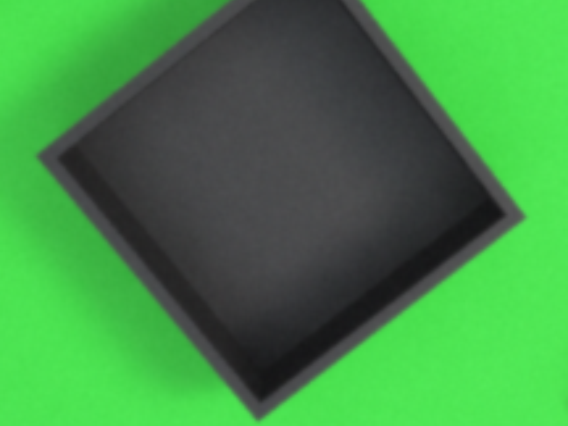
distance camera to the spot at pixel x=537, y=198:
0.386 m.
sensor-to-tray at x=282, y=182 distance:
0.383 m.
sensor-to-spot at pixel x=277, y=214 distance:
0.385 m.
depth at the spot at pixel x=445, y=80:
0.379 m.
